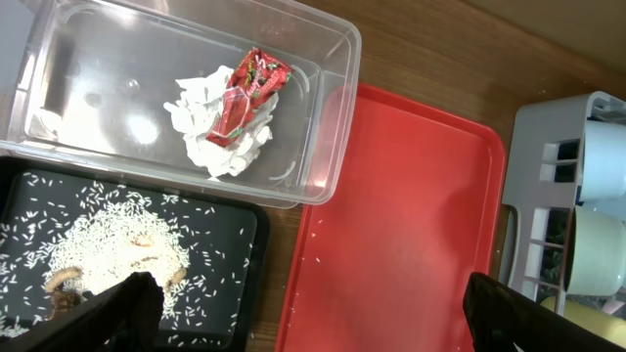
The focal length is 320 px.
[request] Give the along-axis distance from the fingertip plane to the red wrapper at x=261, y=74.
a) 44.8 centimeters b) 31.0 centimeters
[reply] b
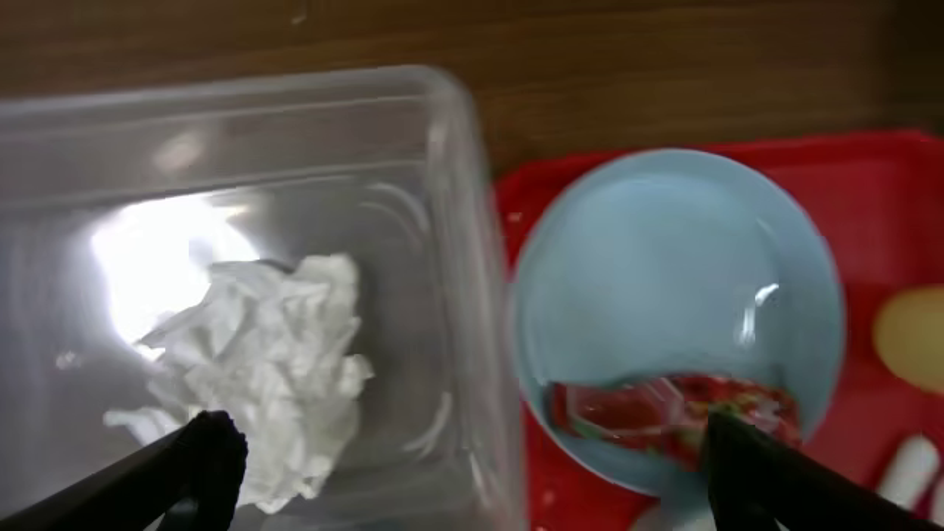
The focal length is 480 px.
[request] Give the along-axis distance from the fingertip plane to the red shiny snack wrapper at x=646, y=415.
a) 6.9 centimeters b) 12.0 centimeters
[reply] b
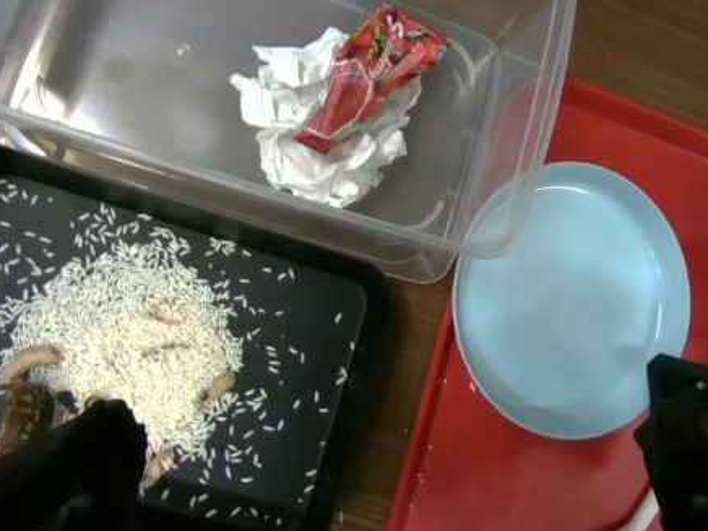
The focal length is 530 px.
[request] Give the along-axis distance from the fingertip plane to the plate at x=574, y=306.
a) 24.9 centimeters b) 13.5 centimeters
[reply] a
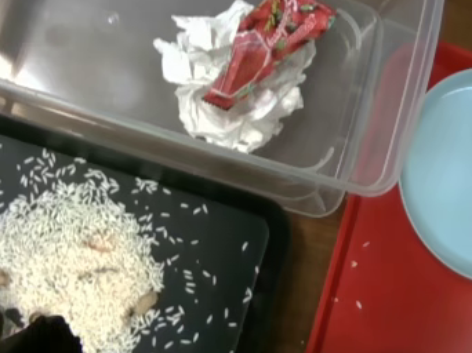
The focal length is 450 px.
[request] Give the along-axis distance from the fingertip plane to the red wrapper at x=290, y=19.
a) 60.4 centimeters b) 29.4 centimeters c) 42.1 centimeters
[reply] b
